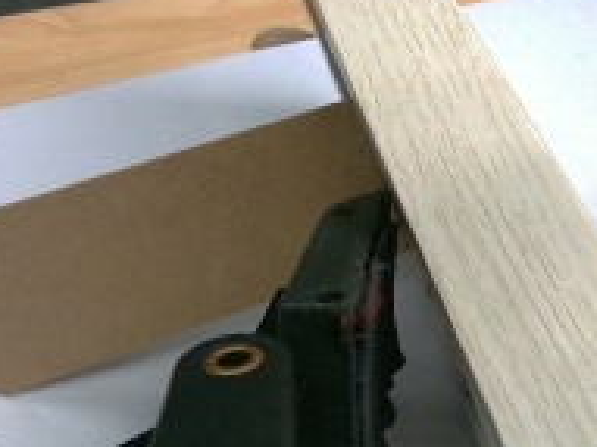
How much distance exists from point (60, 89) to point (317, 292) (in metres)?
0.344

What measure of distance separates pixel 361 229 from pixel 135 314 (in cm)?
17.1

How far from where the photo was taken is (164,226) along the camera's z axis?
9.71 inches

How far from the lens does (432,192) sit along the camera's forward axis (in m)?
0.088

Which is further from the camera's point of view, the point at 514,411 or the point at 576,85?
the point at 576,85

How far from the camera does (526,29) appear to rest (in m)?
0.451

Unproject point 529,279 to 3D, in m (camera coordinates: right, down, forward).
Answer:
(0.026, 0.006, 0.075)

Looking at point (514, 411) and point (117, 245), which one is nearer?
point (514, 411)

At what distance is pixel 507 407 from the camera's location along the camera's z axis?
0.215ft

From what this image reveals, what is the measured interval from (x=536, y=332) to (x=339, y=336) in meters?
0.022

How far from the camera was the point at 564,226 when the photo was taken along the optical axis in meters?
0.078

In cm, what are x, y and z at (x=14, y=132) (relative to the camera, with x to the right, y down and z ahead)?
(-12.5, -4.1, 34.1)

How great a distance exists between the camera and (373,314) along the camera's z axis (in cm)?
8.1

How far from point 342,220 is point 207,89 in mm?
289

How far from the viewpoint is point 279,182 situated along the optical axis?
239 mm

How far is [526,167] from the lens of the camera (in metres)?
0.084

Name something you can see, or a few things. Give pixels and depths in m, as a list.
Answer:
- brown cardboard stand (110,254): 0.250 m

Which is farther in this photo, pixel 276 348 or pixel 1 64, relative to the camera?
pixel 1 64
